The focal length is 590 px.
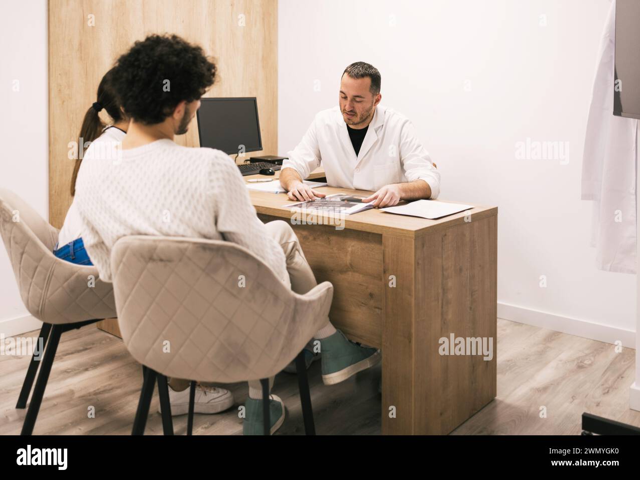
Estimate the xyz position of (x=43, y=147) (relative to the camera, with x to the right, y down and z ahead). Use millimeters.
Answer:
(-1406, -469, 2987)

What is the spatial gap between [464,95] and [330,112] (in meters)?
0.89

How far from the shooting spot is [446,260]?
1988mm

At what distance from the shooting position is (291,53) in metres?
4.18

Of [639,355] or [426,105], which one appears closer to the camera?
[639,355]

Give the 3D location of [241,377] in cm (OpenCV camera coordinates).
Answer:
(-19, 32, 139)

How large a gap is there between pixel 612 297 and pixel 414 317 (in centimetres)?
160

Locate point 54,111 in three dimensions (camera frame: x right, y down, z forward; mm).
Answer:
(-1354, -654, 2991)

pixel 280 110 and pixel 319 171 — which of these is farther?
pixel 280 110

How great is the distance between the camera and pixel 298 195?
235 cm

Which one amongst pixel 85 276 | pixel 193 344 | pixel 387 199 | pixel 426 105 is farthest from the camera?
pixel 426 105

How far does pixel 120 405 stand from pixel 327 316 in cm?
108

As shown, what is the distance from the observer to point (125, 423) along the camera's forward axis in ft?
6.98

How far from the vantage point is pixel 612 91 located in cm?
200

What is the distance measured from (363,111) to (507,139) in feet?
3.16

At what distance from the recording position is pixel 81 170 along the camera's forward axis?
1497 millimetres

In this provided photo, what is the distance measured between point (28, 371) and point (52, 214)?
1146 mm

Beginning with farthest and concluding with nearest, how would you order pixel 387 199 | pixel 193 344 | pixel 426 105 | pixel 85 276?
pixel 426 105
pixel 387 199
pixel 85 276
pixel 193 344

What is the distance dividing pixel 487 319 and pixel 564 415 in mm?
449

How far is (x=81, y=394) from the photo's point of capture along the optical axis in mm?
2342

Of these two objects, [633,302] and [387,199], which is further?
[633,302]

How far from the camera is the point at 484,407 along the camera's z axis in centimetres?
228
